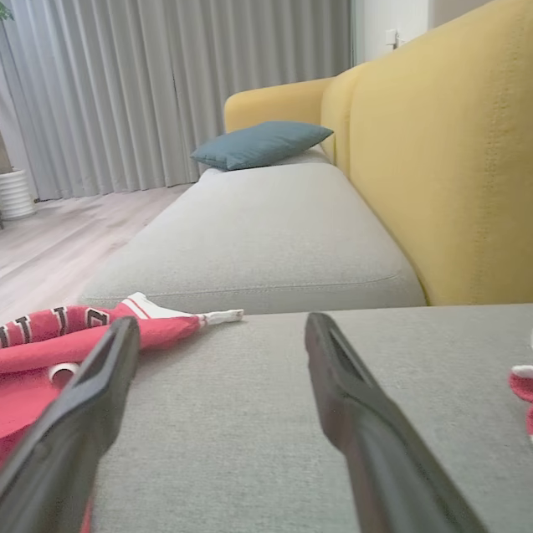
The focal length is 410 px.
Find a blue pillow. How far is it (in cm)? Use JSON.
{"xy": [258, 146], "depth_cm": 161.6}
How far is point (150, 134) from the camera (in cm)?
365.4
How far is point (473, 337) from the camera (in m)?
0.338
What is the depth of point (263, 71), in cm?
331.2
